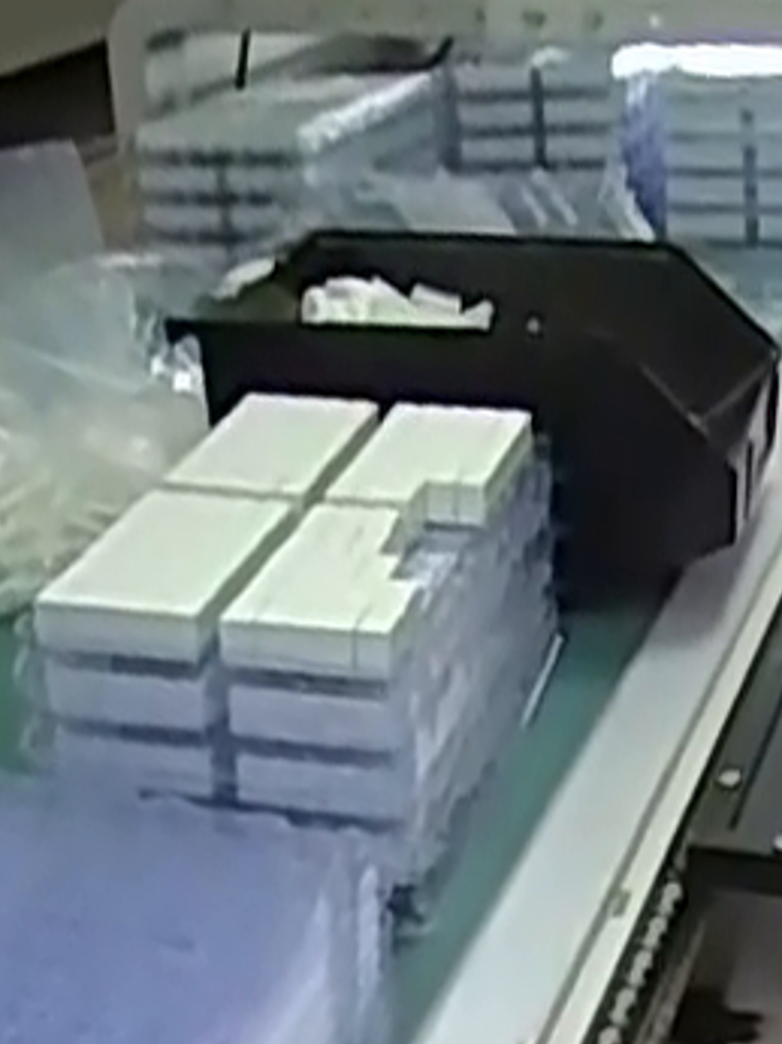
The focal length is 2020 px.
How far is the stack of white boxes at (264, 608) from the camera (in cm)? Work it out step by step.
Edges: (34, 636), (555, 636)
Physical span ≈ 18.1 cm
Apparent span = 555 - 34 = 521 px
Distance from the camera = focal length * physical span / apparent span = 2020 * 18.1 / 521 = 70.2 cm
